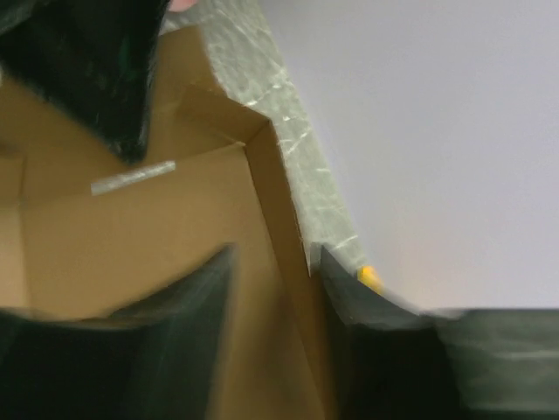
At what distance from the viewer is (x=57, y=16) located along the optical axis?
4.68 inches

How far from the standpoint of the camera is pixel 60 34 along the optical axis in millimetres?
124

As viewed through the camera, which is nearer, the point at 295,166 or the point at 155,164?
the point at 155,164

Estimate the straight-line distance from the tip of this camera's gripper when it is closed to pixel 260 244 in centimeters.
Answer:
6.1

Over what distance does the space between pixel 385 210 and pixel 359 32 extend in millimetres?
333

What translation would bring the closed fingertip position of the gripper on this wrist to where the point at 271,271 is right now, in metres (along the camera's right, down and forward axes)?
(-0.004, 0.021, 0.063)

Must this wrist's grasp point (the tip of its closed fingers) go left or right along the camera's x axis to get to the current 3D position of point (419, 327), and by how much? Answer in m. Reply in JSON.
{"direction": "right", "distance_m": 0.021}

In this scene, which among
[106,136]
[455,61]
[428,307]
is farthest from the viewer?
[428,307]

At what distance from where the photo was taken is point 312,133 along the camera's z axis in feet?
2.211

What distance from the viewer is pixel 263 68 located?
574mm

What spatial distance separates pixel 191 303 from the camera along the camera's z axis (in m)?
0.092

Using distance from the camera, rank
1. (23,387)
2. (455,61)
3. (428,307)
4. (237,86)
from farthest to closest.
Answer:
(428,307) → (455,61) → (237,86) → (23,387)

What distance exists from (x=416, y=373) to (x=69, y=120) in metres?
0.172

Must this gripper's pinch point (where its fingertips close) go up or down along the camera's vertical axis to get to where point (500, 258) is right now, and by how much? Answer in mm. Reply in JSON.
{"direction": "down", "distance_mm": 74}

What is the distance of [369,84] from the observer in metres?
0.622

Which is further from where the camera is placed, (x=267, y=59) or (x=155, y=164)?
(x=267, y=59)

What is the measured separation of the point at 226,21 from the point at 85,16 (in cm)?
44.7

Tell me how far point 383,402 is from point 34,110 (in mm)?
173

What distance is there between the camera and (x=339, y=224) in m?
0.665

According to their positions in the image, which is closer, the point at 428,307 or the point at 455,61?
the point at 455,61

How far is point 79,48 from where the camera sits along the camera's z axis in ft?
0.424

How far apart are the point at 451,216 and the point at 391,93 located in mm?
254

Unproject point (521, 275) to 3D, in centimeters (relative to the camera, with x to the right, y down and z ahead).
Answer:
(43.1, 12.2, 62.2)

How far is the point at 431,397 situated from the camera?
0.145 feet

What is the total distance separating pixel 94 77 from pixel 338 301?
130 millimetres

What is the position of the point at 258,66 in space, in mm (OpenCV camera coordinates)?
(-46, -230, 560)

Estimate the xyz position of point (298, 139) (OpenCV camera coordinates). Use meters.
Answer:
(0.021, -0.122, 0.613)
